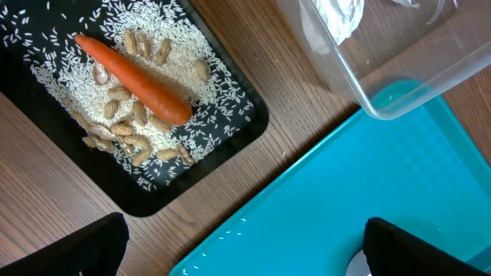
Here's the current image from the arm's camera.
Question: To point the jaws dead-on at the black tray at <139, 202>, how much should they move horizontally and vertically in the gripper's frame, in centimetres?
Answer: Go 12.2 cm to the left and 11.9 cm down.

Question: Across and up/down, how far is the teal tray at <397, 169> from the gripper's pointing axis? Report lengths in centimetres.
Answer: The sideways and vertical offset from the gripper's axis to the teal tray at <397, 169> is 19.0 cm to the right and 9.9 cm down.

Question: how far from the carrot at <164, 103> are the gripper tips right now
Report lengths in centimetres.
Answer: Looks like 18.5 cm.

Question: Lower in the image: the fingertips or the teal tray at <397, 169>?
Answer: In the image, the fingertips appear lower than the teal tray at <397, 169>.

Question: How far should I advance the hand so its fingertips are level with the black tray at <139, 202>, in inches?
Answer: Still 6.0 in.

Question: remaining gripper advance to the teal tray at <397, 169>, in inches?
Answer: Roughly 7.5 in ahead of the tips.

